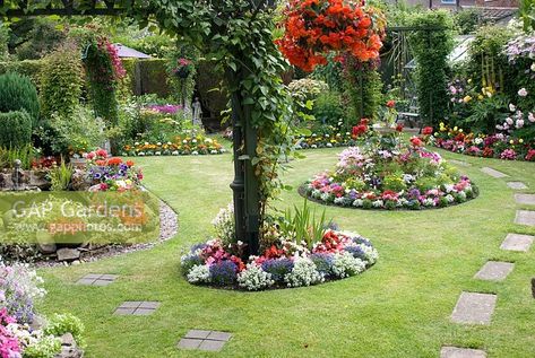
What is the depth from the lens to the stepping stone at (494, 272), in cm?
551.6
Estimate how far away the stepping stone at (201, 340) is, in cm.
435.4
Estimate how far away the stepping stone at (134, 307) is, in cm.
500.0
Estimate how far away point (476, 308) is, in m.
4.715
